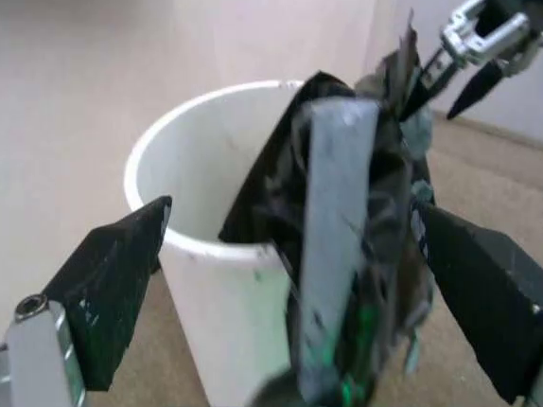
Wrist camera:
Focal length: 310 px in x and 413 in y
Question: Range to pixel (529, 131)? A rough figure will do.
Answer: The camera sees pixel (529, 131) at a depth of 78 centimeters.

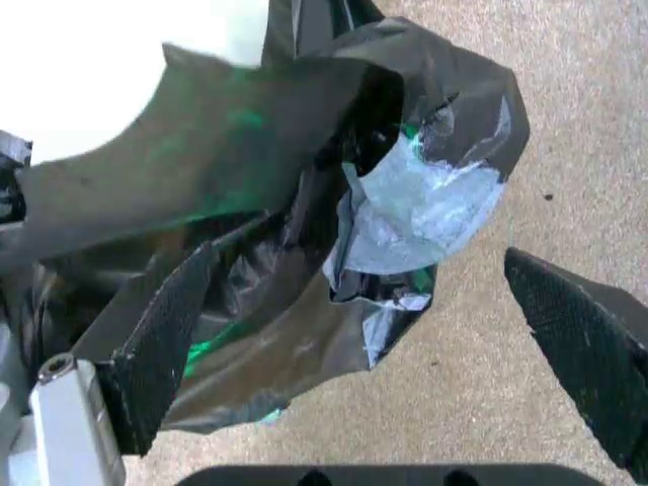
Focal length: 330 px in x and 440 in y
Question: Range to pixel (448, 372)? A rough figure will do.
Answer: The camera sees pixel (448, 372) at a depth of 36 centimeters.

